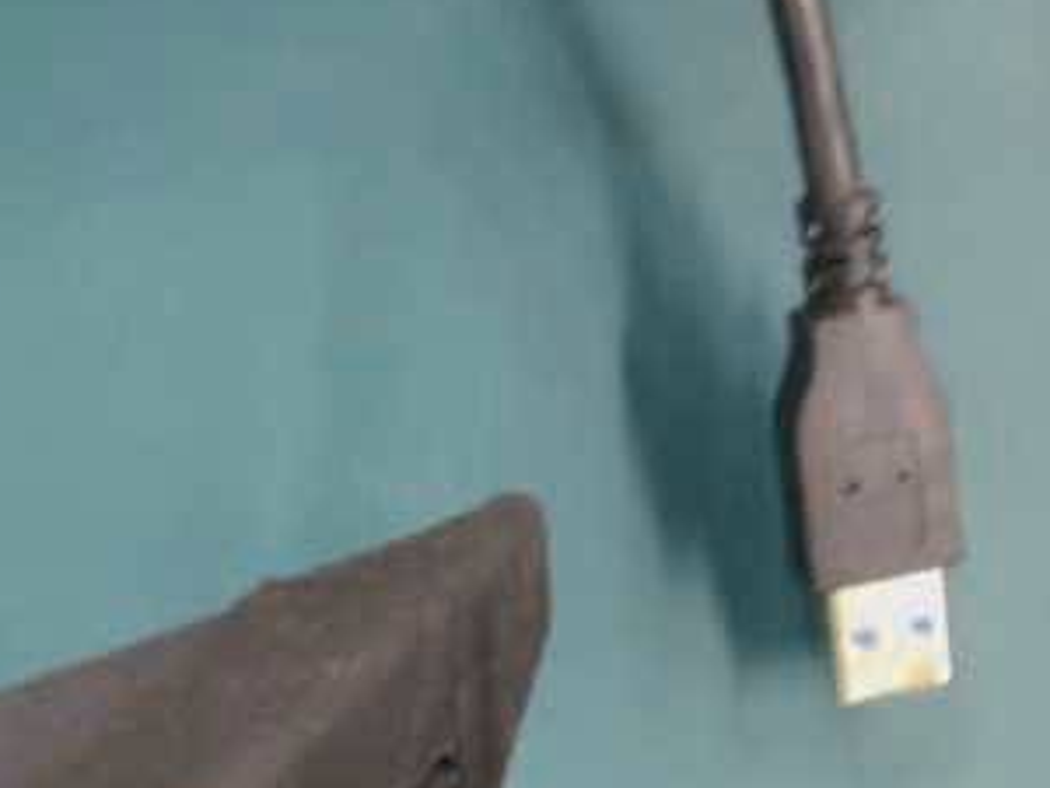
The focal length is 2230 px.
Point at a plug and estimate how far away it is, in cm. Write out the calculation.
Location: (862, 404)
Edge pixels: (792, 506), (952, 488)
Apparent size = √((952 − 792)² + (506 − 488)²) = 161 px
Physical size ≈ 1.6 cm
Depth = focal length × physical size ÷ apparent size = 2230 × 1.6 ÷ 161 = 22.2 cm
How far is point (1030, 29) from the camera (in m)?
0.243
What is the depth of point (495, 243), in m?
0.231
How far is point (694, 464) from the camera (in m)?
0.235
